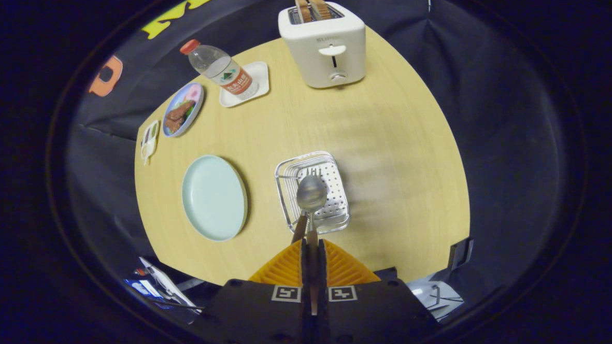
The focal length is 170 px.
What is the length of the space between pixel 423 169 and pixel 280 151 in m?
0.266

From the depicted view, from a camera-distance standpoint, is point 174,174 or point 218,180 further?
point 174,174

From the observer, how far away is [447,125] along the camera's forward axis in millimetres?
229

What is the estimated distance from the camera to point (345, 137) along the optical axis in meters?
0.281

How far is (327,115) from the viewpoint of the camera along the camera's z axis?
0.293 metres

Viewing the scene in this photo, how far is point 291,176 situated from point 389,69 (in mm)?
344

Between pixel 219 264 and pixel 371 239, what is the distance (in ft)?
1.236

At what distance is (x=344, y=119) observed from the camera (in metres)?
0.284

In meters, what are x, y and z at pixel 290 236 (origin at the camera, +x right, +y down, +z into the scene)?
(-0.029, 0.138, 0.290)

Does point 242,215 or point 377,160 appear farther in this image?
point 242,215

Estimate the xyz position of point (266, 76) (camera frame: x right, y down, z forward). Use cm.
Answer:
(-9.8, -25.7, 32.6)

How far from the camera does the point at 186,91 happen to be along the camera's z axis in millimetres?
385

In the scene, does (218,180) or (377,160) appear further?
(218,180)

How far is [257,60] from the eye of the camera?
1.142ft

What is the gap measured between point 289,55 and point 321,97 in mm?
191

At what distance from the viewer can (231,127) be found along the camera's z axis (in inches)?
13.49

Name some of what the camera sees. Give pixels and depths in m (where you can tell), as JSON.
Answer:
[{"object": "wire cutlery holder", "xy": [290, 203]}, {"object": "round pale wooden bench", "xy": [383, 151], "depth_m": 0.263}]

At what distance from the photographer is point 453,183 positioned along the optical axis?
0.220m
